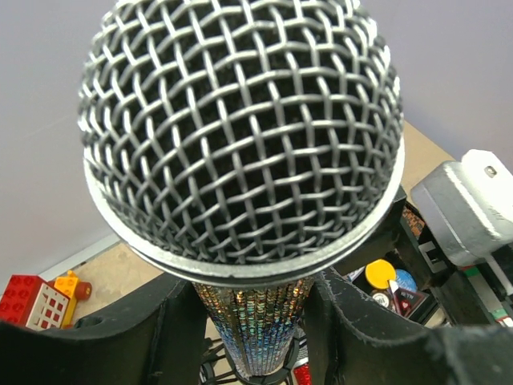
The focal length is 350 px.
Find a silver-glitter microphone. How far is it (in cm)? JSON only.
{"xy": [240, 112], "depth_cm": 4.9}
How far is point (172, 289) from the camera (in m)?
0.093
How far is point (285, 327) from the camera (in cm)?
11.8
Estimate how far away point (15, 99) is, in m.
0.374
